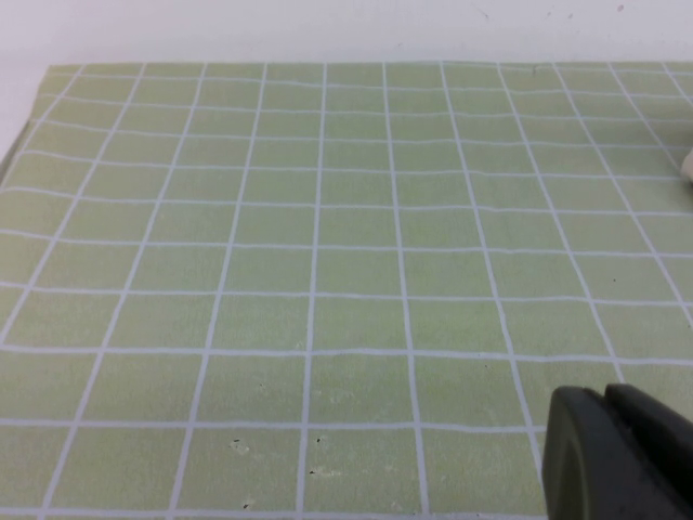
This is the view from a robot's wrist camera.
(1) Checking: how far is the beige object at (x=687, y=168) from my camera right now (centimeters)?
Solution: about 44.3cm
